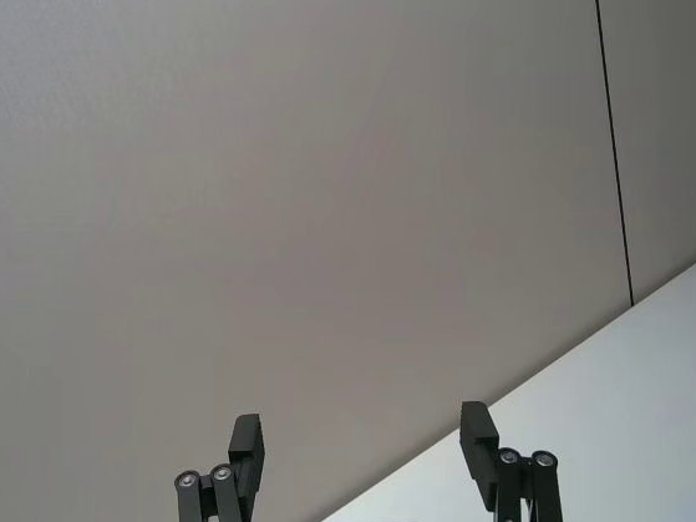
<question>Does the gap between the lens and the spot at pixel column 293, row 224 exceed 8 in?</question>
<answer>Yes.</answer>
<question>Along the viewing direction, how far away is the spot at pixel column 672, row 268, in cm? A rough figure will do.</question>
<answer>58 cm.</answer>
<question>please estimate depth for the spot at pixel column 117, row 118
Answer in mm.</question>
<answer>273 mm.</answer>
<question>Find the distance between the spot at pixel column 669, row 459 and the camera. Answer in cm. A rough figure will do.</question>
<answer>35 cm.</answer>
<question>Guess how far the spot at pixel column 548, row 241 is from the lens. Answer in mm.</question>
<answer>505 mm.</answer>
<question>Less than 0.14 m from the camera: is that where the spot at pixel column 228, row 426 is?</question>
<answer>No.</answer>
